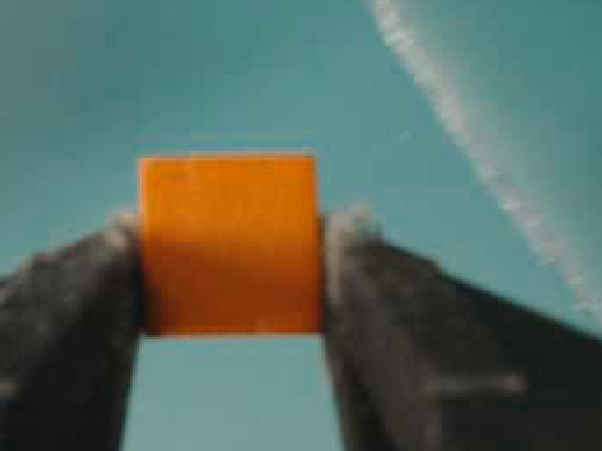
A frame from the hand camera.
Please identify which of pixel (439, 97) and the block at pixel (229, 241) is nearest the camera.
The block at pixel (229, 241).

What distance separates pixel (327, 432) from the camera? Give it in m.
0.315 m.

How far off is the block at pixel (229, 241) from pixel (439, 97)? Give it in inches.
7.4 in.

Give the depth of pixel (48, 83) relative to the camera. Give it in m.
0.322 m.

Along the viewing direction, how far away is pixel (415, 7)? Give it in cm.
33.0 cm.

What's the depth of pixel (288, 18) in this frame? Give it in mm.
332 mm.

